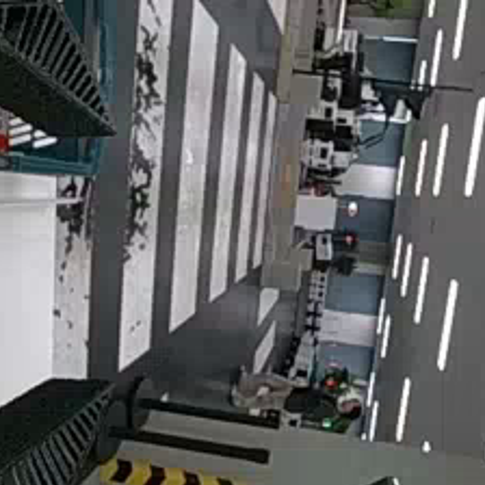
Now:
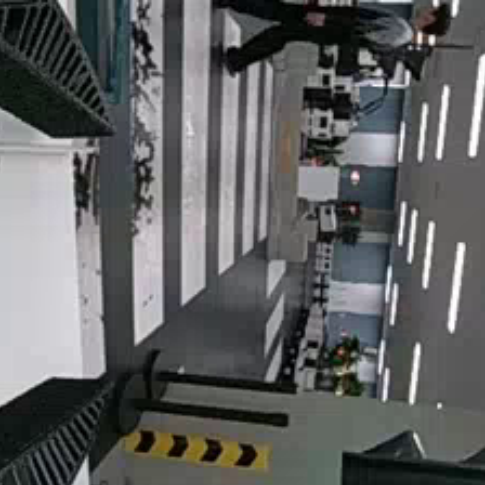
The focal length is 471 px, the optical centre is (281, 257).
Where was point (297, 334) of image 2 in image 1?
[287, 362]
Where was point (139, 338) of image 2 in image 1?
[123, 364]
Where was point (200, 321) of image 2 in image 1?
[187, 347]
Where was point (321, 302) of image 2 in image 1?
[313, 330]
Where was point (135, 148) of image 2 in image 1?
[132, 174]
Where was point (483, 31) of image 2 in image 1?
[483, 75]
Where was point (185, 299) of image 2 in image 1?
[173, 326]
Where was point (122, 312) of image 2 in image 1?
[108, 338]
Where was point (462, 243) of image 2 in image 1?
[454, 281]
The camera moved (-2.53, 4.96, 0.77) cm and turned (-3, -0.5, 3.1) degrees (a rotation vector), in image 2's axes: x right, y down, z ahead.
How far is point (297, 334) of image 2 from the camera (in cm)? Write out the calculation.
Same point in image 1: (287, 362)
Lens distortion: small
Corrected for the turn = (287, 362) rotated by (3, 0.5, -3.1) degrees = (296, 336)
Disparity in y = 336 - 334 = 2 px, too small to triangulate
Depth: about 1089.4 cm
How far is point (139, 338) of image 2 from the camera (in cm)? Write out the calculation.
Same point in image 1: (123, 364)
Lens distortion: small
Corrected for the turn = (123, 364) rotated by (3, 0.5, -3.1) degrees = (135, 346)
Disparity in y = 346 - 338 = 8 px, too small to triangulate
Depth: about 267.9 cm
